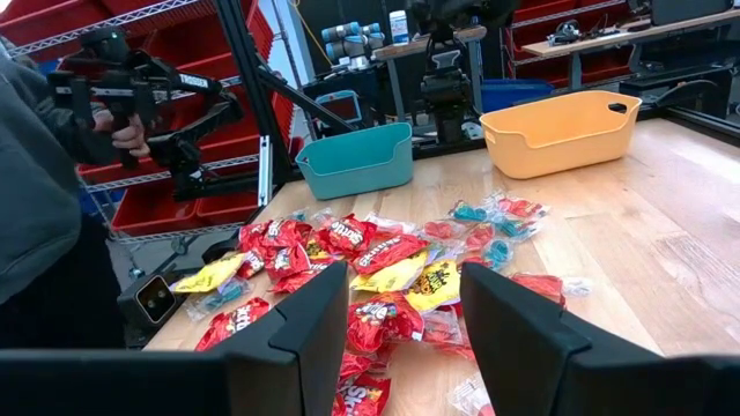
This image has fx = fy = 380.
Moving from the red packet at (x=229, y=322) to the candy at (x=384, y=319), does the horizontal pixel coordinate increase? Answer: yes
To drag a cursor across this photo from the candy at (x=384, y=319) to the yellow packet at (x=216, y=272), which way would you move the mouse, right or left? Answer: left
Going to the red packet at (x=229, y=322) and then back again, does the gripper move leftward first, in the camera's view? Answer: yes
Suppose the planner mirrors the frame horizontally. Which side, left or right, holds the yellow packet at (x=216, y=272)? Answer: right
